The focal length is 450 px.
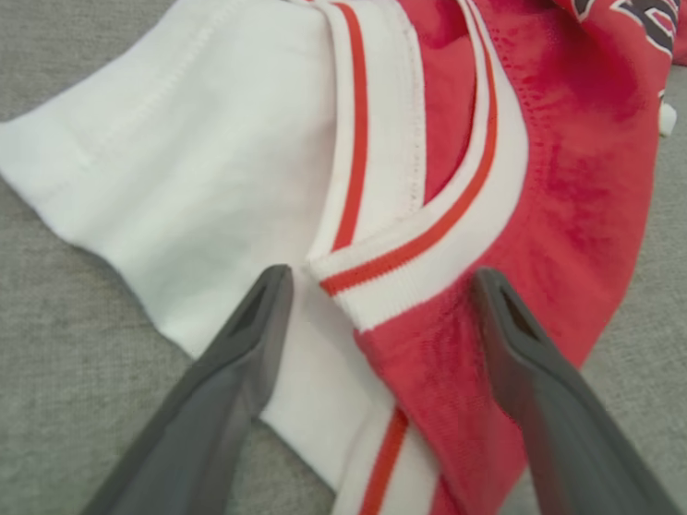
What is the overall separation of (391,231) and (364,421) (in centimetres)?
4.0

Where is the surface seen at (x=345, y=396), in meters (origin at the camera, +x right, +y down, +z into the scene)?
(0.001, 0.028, 0.091)

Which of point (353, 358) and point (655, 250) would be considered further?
point (655, 250)

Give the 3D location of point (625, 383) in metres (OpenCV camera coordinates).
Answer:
(0.073, 0.033, 0.111)

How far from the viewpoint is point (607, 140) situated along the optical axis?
0.13 meters

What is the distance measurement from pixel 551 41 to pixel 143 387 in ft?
0.55

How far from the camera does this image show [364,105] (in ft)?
0.36

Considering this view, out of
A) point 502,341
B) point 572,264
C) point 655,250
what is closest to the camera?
point 502,341

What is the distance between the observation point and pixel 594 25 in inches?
5.46

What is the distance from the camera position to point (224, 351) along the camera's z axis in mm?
79

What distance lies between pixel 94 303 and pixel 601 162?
136 millimetres

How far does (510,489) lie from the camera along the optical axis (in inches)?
3.55

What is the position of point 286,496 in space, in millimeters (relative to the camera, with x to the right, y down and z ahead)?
(-10, 43, 81)

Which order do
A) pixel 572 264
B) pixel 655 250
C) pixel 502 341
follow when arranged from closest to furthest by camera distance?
pixel 502 341 → pixel 572 264 → pixel 655 250

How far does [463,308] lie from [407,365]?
0.02 meters

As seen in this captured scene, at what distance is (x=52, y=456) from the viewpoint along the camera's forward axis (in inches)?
2.98

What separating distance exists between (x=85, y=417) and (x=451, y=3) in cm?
15.8

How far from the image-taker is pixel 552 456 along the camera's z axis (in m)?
0.06

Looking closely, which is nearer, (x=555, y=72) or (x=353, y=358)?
(x=353, y=358)

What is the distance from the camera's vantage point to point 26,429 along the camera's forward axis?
7.7cm

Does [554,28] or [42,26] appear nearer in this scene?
[42,26]

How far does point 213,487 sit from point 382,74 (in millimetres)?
100

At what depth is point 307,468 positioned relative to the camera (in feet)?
0.28
